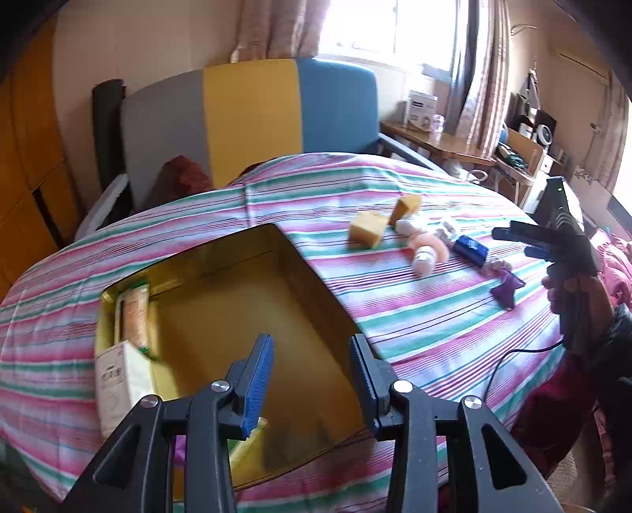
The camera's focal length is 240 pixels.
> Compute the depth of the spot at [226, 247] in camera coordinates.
Estimated at 12.6 inches.
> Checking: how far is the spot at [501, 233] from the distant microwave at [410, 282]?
The camera can't see the distant microwave from here.
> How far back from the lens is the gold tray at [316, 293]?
10.9 inches or so.
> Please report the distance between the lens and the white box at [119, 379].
It's 6.5 inches away.
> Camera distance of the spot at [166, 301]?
Around 11.8 inches.
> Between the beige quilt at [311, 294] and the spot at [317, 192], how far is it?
I can't see the beige quilt here.
